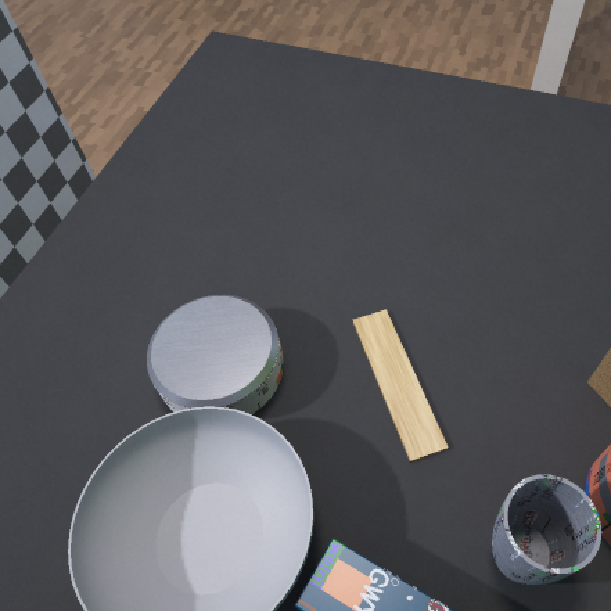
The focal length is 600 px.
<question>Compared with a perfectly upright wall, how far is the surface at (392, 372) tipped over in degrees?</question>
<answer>90</answer>
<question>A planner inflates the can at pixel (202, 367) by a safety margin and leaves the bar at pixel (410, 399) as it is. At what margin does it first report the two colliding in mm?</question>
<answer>55</answer>
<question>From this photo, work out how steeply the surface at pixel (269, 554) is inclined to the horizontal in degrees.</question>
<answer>28</answer>
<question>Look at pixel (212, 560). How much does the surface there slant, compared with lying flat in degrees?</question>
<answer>0</answer>
